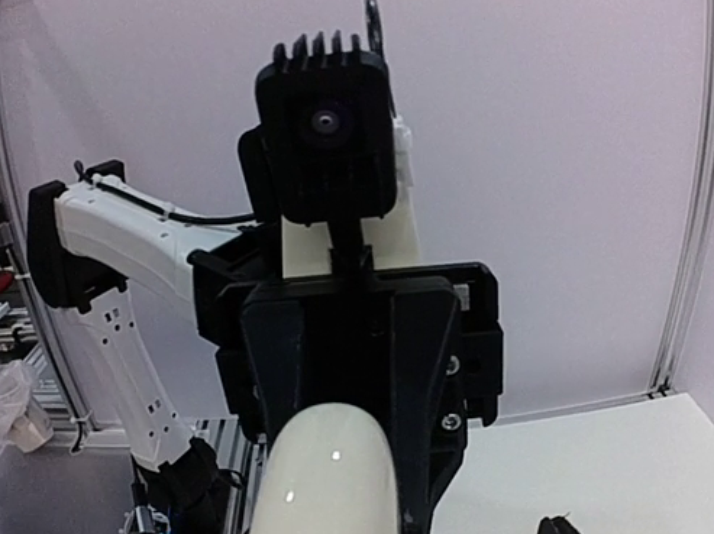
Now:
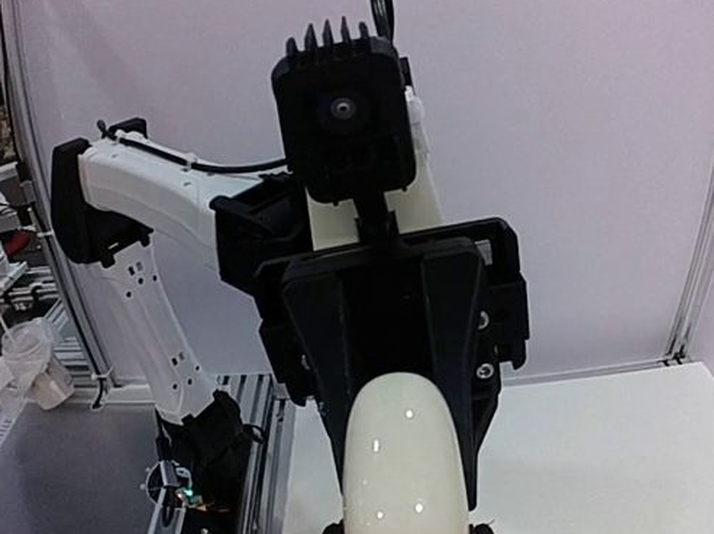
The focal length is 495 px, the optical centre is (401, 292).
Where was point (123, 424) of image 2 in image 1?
[102, 468]
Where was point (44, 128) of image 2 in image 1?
[20, 170]
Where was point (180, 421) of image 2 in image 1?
[156, 468]
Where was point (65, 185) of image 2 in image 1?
[41, 229]
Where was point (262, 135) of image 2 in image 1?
[241, 183]
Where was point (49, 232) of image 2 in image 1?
[26, 274]
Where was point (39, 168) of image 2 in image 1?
[16, 210]
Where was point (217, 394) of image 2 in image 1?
[194, 441]
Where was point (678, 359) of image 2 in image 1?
[663, 391]
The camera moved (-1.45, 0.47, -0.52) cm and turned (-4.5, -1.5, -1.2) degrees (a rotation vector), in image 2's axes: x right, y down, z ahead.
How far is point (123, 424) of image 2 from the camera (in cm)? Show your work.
In image 1: (102, 468)
Lens distortion: too large to triangulate
Depth by eye ≈ 66.9 cm
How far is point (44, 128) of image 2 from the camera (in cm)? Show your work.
In image 1: (20, 170)
Lens distortion: too large to triangulate
Depth by eye ≈ 53.2 cm
